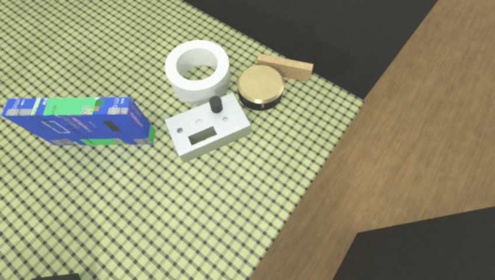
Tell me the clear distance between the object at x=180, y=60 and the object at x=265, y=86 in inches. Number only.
0.8
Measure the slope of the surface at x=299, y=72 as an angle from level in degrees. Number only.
90
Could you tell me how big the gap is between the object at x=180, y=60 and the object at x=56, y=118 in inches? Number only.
3.0
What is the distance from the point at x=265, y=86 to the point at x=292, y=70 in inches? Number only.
2.7
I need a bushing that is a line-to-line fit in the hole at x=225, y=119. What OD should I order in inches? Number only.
0.4
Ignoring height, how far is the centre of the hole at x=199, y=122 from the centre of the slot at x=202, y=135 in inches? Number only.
1.0
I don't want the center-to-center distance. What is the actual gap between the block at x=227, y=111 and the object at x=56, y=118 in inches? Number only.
1.0
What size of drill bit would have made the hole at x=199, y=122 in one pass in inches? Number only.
0.5
